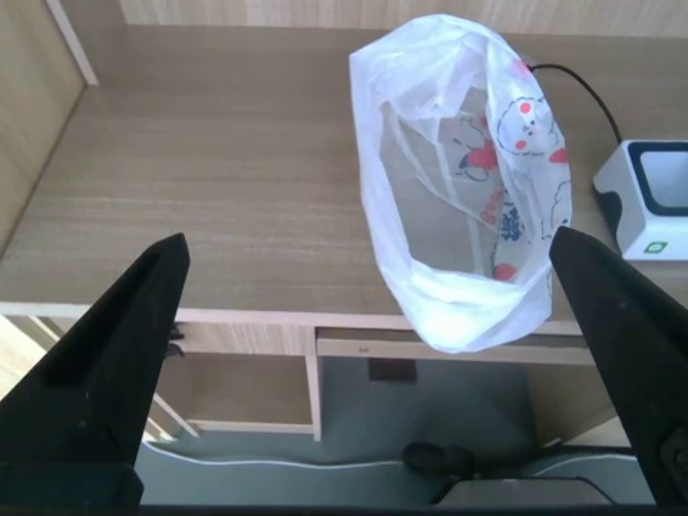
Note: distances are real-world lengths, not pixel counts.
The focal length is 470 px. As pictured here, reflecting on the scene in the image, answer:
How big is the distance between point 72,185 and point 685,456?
0.575 metres

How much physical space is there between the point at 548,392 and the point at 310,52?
0.824 meters

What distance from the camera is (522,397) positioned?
1.130 meters

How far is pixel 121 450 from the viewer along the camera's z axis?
88mm

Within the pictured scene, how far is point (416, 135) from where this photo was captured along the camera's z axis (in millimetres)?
574

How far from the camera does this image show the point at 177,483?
992 millimetres

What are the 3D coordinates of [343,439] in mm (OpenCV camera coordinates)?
(-4, 403, 1057)

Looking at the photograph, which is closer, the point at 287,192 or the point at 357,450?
the point at 287,192

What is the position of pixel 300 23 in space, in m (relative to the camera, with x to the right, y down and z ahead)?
(-0.065, -0.339, 0.698)

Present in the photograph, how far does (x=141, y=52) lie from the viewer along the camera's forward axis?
658mm

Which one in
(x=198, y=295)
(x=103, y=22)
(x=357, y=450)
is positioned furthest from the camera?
(x=357, y=450)

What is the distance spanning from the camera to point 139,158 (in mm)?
545

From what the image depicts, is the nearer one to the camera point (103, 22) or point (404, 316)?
point (404, 316)

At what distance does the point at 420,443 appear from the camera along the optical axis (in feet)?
3.481

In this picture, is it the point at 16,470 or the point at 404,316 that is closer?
the point at 16,470

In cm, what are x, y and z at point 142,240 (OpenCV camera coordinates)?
(-20.7, -1.8, 48.2)

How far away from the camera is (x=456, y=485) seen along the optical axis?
1.011 m

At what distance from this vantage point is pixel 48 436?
0.070m

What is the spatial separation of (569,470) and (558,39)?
864 mm

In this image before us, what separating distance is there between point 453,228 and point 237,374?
2.180ft

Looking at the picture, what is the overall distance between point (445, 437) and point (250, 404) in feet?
1.440

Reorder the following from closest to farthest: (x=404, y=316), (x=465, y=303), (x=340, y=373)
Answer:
(x=465, y=303) < (x=404, y=316) < (x=340, y=373)

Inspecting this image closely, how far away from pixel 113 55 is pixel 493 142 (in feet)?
1.692
